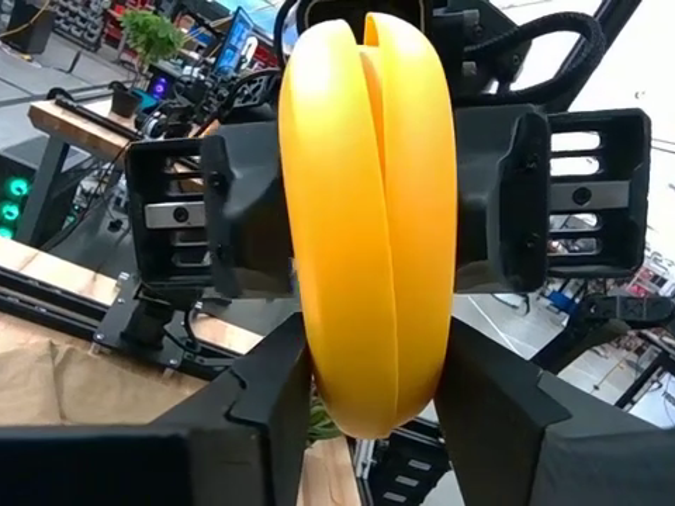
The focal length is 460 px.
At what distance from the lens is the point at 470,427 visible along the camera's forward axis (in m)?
0.08

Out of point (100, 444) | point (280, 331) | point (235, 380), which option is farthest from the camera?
point (280, 331)

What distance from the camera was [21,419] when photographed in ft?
1.60

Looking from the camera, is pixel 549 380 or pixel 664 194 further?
pixel 664 194

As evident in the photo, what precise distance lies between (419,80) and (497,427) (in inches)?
2.34

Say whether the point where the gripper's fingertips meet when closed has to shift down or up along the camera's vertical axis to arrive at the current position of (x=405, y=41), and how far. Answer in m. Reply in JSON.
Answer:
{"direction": "up", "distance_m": 0.059}

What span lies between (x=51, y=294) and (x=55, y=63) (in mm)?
5221

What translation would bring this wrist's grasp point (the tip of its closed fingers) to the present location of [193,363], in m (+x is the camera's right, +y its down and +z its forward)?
(-0.236, 0.153, 0.603)

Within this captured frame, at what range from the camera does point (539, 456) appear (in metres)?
0.06

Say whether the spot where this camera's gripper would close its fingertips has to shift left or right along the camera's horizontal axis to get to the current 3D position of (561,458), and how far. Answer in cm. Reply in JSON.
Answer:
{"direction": "right", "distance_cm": 1.7}

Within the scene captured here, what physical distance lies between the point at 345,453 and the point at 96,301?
1.546 feet

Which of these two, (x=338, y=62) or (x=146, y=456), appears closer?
(x=146, y=456)

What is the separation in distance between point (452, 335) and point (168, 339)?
0.70 metres

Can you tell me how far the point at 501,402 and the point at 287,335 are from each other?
42mm

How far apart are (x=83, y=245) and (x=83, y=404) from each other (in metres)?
2.21

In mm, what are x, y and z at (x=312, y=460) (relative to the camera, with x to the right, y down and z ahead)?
(-38, 314, 686)

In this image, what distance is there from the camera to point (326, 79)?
0.08 metres

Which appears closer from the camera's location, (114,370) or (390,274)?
(390,274)

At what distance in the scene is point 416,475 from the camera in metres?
0.87

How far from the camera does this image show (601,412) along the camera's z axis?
62 mm

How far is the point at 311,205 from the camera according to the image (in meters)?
0.08

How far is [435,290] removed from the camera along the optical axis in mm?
80

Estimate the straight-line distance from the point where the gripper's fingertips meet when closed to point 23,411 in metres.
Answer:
0.55

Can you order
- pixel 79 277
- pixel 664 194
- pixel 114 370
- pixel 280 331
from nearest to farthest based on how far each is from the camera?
pixel 280 331 < pixel 114 370 < pixel 79 277 < pixel 664 194

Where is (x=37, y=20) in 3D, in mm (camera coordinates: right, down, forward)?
(-3014, -2336, 4533)

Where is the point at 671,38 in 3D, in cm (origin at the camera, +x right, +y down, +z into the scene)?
(266.7, -171.3, 362.3)

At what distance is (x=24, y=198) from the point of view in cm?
205.1
